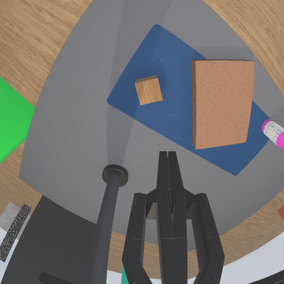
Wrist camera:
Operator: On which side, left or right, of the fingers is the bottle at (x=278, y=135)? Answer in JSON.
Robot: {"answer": "right"}
